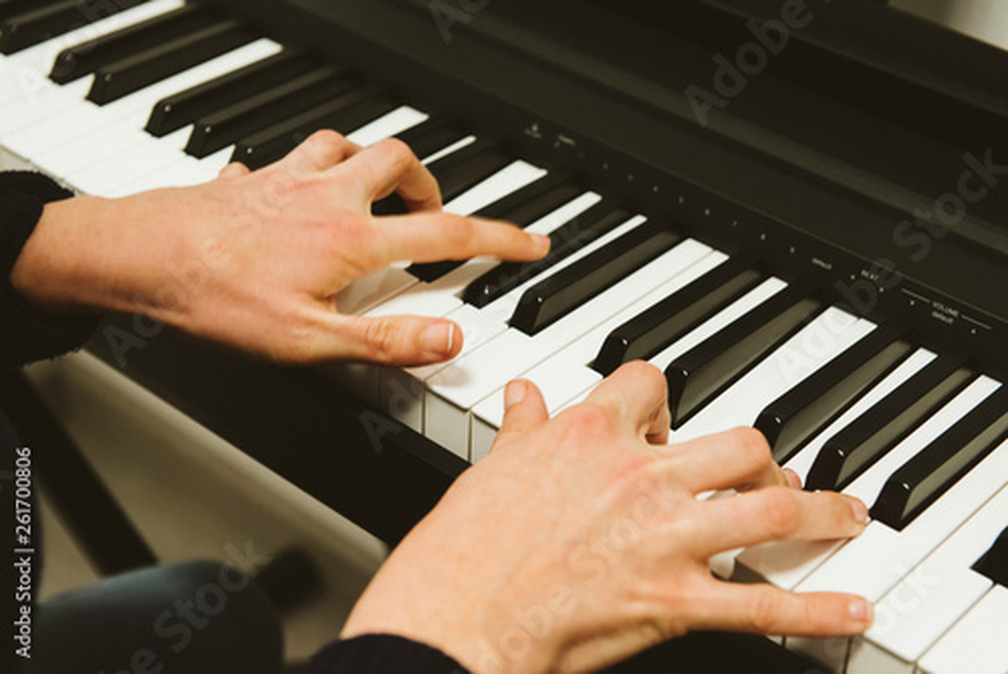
Give an estimate of the distance between the black piano key at (515,214) and the white piano key at (533,350). [inches]
3.6 inches

